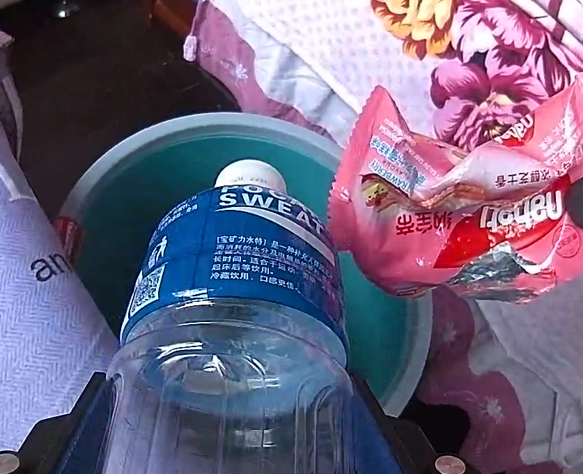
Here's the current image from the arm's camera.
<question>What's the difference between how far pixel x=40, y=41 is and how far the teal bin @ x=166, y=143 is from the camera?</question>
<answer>Approx. 0.571 metres</answer>
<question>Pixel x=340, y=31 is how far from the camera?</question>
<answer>Approx. 0.389 metres</answer>
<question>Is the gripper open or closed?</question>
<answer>Open, around the bottle</answer>
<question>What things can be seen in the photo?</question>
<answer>Plastic bottle, pink snack wrapper, teal bin, floral fabric, pale lilac fabric</answer>
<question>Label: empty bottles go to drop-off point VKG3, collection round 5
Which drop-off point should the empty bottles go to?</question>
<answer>VKG3</answer>
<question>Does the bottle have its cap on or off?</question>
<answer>Cap on</answer>
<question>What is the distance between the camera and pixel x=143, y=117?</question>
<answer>Approx. 0.829 metres</answer>
